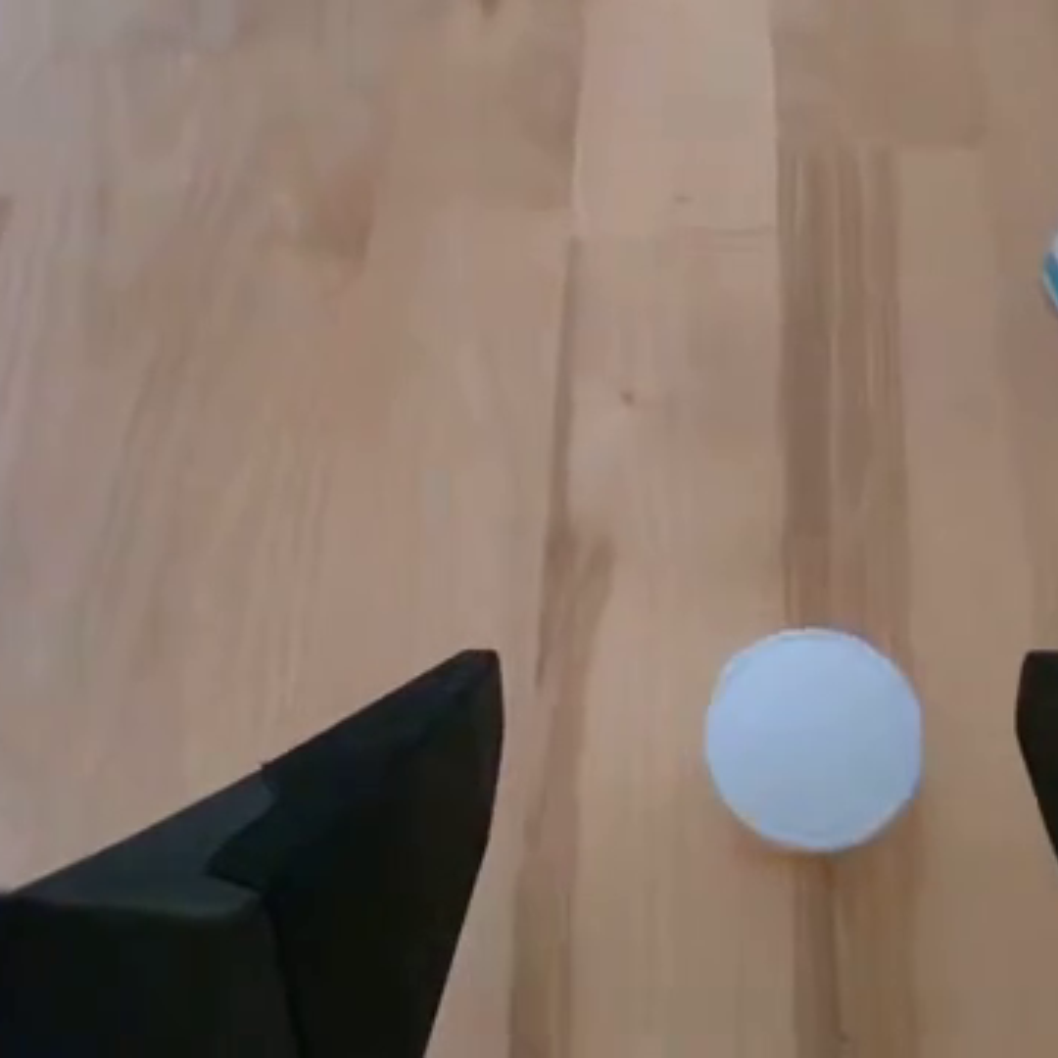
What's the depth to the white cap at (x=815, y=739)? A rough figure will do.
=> 11cm
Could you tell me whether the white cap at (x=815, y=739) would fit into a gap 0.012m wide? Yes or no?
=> no
